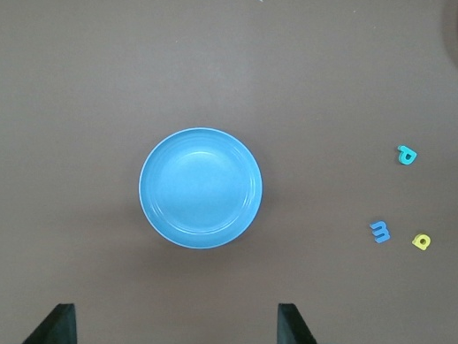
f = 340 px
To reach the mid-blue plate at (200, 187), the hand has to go right.
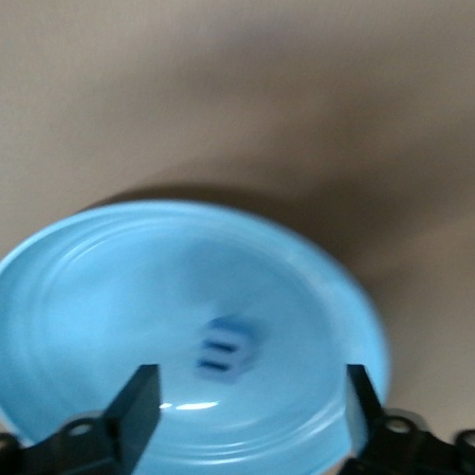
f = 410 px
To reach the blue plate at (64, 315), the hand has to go left.
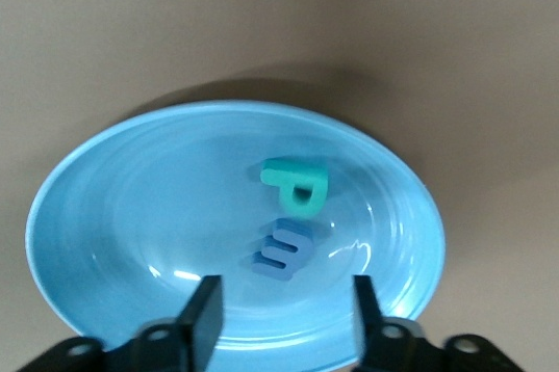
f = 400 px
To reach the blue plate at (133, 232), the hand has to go left.
